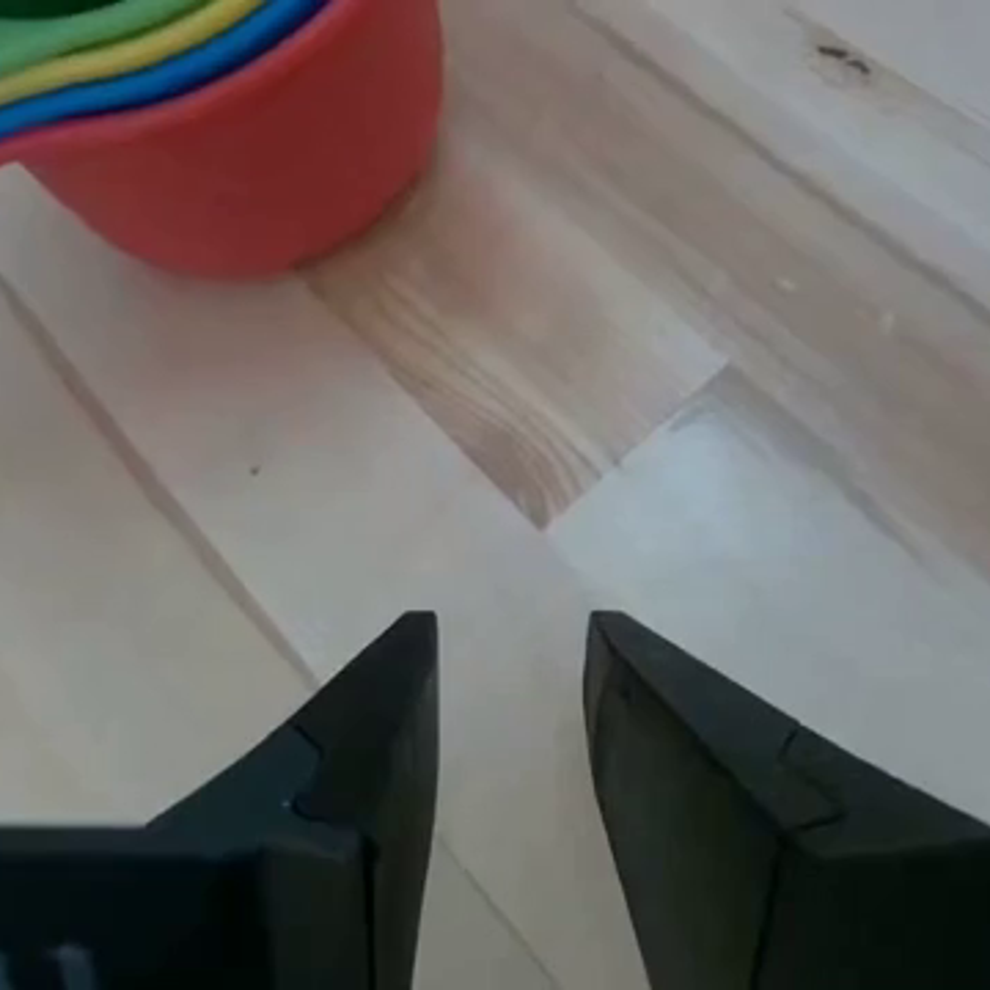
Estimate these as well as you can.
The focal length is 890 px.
Test item: indicate whether the red cup at pixel <259, 169> is located left or right of the gripper.
left
Is the gripper going to be short of the red cup at pixel <259, 169> even after moving 10 cm in the direction it points? Reply YES or NO.
NO.
